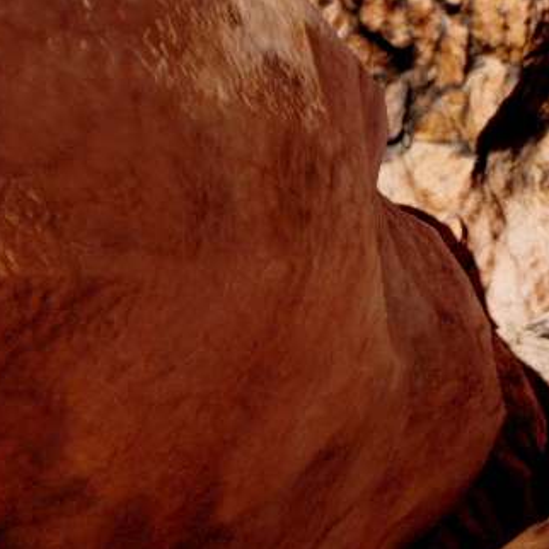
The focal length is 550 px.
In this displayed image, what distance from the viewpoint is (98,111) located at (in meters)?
2.08

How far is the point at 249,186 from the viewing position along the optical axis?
273 centimetres

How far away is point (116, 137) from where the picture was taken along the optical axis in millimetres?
2137

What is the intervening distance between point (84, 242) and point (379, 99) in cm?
393

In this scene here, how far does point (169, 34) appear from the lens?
248 centimetres

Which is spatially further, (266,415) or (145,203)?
(266,415)

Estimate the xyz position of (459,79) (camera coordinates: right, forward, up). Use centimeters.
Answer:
(700, 2048, 720)

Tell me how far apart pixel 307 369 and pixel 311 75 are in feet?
6.04

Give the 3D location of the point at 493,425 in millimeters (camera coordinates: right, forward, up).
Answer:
(3058, 7129, -2108)

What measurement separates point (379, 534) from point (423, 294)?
8.92 feet

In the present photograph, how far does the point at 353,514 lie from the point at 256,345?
2729 millimetres

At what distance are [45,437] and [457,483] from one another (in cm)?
610

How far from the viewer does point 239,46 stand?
9.80 feet

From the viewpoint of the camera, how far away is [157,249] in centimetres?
224

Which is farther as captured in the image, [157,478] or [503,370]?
[503,370]

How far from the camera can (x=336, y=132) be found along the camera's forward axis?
141 inches

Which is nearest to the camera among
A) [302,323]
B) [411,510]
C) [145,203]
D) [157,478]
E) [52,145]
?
[52,145]

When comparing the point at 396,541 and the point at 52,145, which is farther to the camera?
the point at 396,541

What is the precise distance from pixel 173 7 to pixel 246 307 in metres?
1.38

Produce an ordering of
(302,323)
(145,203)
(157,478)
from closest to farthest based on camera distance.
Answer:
(145,203) → (157,478) → (302,323)

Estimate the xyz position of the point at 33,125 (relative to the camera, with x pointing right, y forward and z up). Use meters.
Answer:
(-0.75, 1.89, 0.46)

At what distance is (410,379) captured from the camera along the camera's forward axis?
548 centimetres

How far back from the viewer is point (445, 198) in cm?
2124
